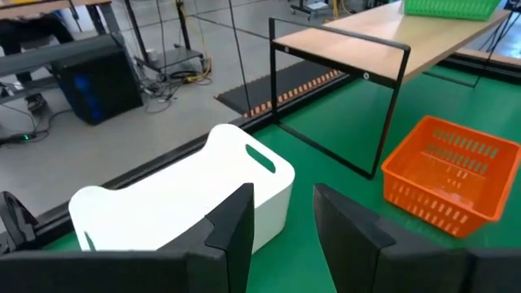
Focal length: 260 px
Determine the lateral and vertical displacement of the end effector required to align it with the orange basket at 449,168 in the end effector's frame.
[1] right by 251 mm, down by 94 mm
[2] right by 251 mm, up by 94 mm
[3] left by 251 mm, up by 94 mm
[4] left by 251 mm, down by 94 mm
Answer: 1
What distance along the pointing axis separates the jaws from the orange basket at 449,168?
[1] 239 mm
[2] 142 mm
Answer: 1
